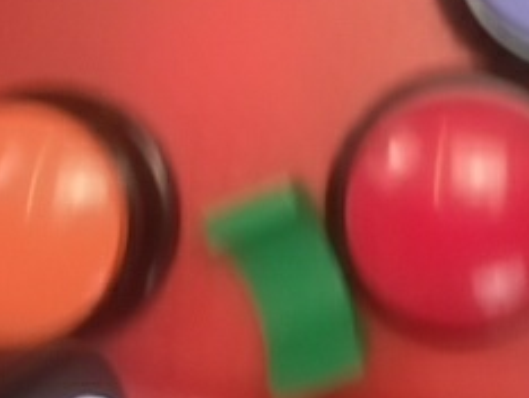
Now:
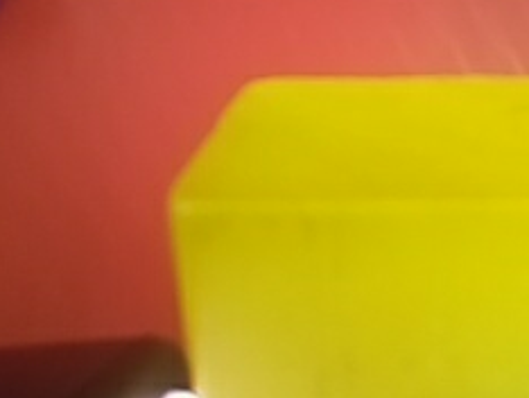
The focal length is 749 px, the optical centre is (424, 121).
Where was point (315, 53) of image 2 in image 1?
out of view
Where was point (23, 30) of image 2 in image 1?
out of view
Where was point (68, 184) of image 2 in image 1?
out of view
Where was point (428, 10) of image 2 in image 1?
out of view
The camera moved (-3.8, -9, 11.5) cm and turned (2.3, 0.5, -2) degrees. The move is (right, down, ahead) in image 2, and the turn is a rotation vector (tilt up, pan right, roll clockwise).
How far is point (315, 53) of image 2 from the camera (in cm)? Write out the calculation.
Match in image 1: out of view, so can't triangulate
Depth by eye ≈ 14.8 cm
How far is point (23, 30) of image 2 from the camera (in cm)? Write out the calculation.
Match in image 1: out of view, so can't triangulate
Depth by eye ≈ 14.8 cm
